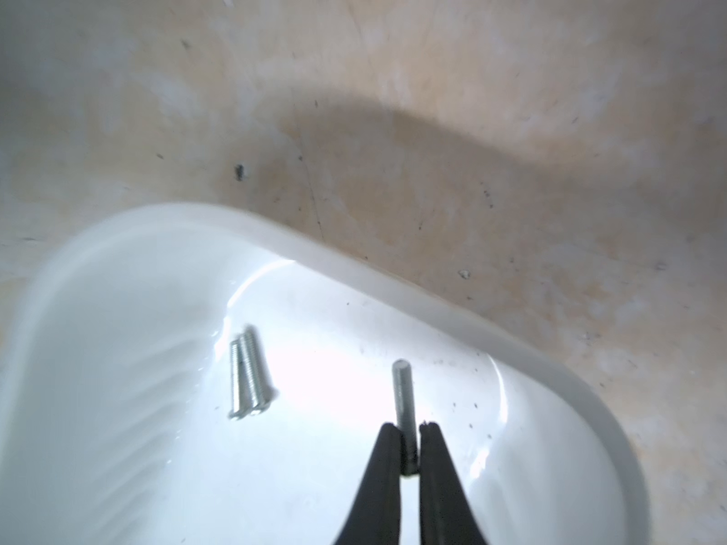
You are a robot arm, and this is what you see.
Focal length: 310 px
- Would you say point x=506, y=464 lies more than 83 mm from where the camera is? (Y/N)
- Y.
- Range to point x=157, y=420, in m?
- About 0.140 m.
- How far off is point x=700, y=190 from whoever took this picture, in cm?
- About 10.7 cm.
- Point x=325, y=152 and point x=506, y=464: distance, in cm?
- About 14.8 cm.
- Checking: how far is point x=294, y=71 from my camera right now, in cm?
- About 12.5 cm.
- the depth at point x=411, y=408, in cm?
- About 9.9 cm.
